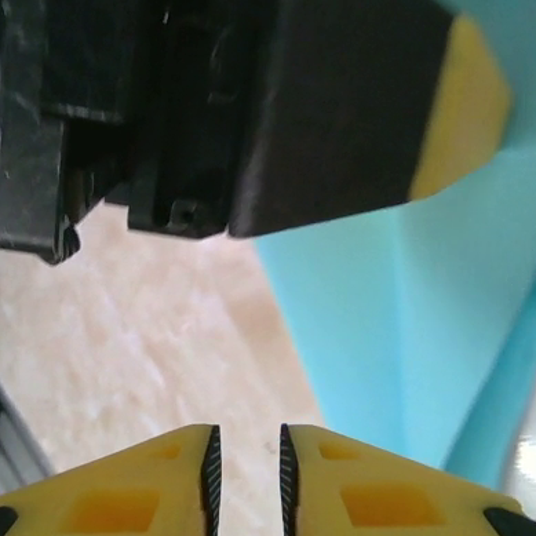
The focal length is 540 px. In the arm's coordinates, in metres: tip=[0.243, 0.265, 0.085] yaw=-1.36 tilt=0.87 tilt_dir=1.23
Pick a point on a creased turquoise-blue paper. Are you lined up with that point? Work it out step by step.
Creased turquoise-blue paper: at (467, 324)
Spot straight below the gripper: (447, 367)
Offset right in the image ≈ 0.005 m
Offset up in the image ≈ 0.012 m
Image right, in the arm's axes = (cos(yaw), sin(yaw)) = (cos(-1.36), sin(-1.36)) = (0.209, -0.978)
Image up, in the arm's axes = (-sin(yaw), cos(yaw)) = (0.978, 0.209)
Move = offset right · image right + offset up · image up = 0.005 · (0.209, -0.978) + 0.012 · (0.978, 0.209) = (0.013, -0.002) m
New position = tip + move = (0.243, 0.265) + (0.013, -0.002) = (0.256, 0.263) m
Distance to move = √(0.013² + (-0.002)²) = 0.013 m
Lined up (within 0.02 m)? 0.013 < 0.02, so yes
